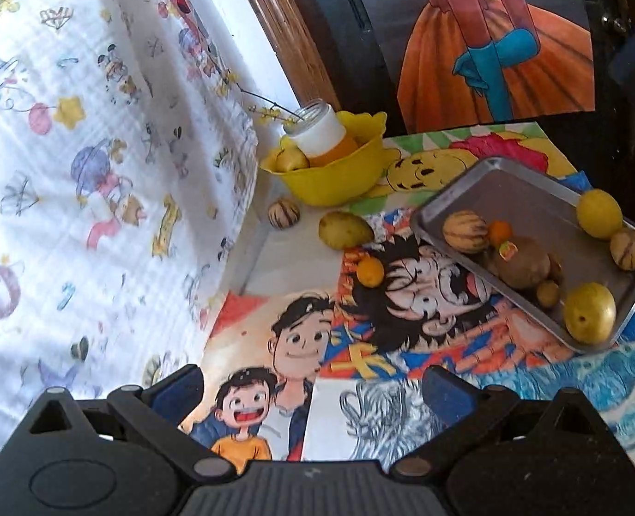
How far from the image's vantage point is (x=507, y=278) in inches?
12.04

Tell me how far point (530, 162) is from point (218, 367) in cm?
55.4

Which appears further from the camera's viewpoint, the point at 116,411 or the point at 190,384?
the point at 190,384

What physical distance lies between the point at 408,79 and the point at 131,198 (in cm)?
74.6

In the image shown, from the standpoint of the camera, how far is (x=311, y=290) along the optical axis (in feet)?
1.443

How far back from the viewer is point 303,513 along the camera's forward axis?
43mm

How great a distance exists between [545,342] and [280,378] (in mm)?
278

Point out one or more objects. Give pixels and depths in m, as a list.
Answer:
- yellow-green mango [345,230]: 0.444 m
- brown kiwi [523,262]: 0.291 m
- white-and-orange bottle [324,133]: 0.489 m
- yellow bowl [333,177]: 0.491 m
- poster [495,43]: 0.639 m
- steel tray [527,204]: 0.389 m

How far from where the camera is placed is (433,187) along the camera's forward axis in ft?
1.630

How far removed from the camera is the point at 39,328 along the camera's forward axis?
0.172 m

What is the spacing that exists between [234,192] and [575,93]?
0.927m

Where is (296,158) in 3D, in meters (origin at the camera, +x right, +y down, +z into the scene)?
(-0.034, -0.160, 0.532)

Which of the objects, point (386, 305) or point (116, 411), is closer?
point (116, 411)

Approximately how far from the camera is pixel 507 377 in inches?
10.19

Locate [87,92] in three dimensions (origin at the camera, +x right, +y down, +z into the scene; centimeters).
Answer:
(-19.5, -14.6, 21.8)

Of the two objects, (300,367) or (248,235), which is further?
(248,235)

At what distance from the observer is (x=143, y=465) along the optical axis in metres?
0.053

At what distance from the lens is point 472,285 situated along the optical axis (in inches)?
13.81
